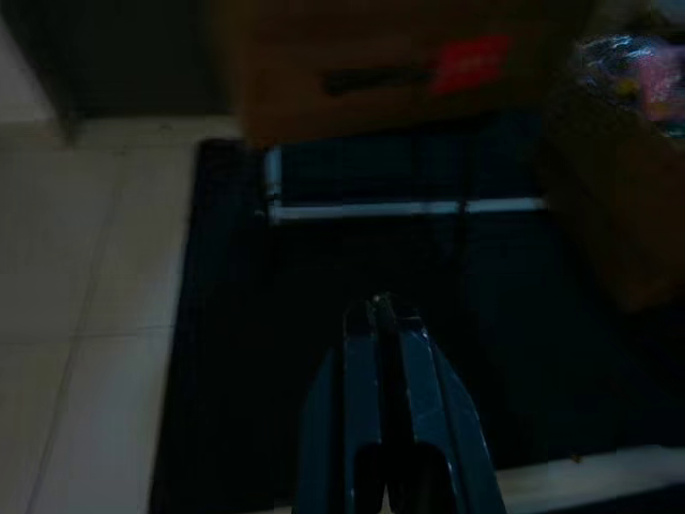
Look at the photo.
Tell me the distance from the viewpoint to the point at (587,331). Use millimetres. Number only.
860
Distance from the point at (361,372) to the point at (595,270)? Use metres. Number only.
1.005
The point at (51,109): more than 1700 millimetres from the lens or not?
No
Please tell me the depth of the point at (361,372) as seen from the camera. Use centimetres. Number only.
7.5
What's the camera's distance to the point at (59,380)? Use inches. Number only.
30.1
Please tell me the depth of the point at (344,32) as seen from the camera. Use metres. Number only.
0.444
